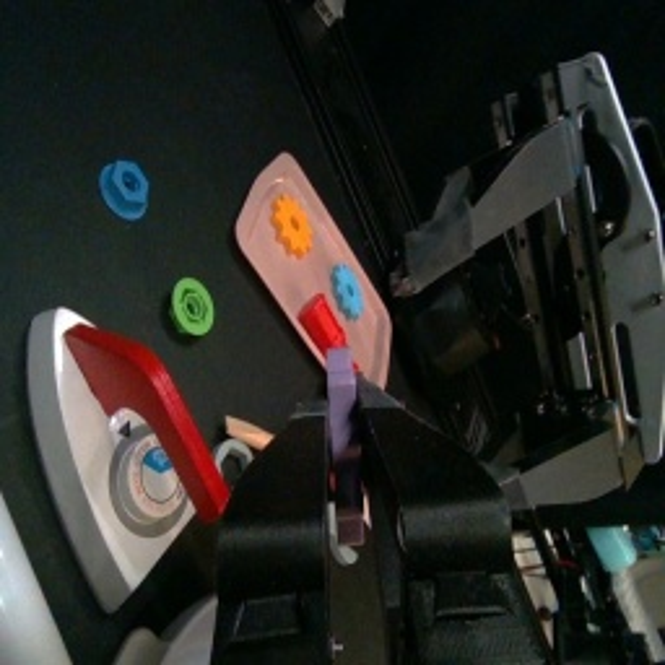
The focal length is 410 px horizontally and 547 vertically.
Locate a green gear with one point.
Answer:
(190, 305)

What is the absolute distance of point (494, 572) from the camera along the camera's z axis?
71 millimetres

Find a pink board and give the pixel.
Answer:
[313,248]

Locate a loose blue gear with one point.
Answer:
(123, 188)
